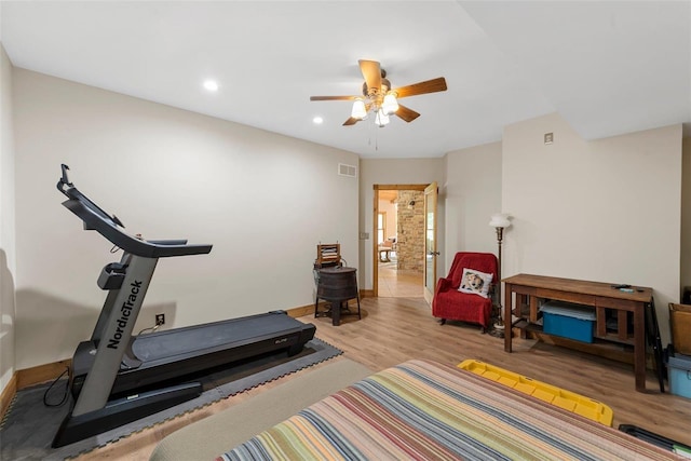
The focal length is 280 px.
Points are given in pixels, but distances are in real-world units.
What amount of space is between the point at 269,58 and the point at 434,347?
324cm

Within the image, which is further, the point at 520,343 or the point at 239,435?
the point at 520,343

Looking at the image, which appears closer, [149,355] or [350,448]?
[350,448]

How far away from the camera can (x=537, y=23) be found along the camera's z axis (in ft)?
4.22

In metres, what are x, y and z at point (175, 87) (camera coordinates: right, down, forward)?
(-1.63, -1.37, 2.67)

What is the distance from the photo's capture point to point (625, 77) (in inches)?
69.6

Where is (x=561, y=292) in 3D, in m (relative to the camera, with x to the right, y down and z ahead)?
(2.06, 0.59, 2.65)

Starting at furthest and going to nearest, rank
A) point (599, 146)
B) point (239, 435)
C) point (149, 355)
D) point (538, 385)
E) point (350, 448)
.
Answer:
point (599, 146) > point (149, 355) > point (538, 385) > point (239, 435) > point (350, 448)

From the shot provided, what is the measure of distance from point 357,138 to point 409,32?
2.29 meters

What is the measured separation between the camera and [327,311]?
4.39 m

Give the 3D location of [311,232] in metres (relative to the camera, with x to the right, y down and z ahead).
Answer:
(-0.53, 0.03, 4.38)

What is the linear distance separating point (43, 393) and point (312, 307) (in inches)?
113

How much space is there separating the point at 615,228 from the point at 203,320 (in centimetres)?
453

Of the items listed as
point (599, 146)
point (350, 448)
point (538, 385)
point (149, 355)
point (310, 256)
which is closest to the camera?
point (350, 448)

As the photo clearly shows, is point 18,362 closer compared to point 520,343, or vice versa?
point 18,362

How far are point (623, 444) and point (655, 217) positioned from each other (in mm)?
2731

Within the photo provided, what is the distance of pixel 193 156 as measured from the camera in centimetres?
324

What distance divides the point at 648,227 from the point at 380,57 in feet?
9.72

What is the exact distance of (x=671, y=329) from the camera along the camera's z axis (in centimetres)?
237

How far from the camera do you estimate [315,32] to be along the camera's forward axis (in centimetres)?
189

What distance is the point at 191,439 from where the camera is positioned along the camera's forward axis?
3.92 ft

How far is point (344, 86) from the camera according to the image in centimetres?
261

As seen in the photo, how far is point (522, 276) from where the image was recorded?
3.21 metres
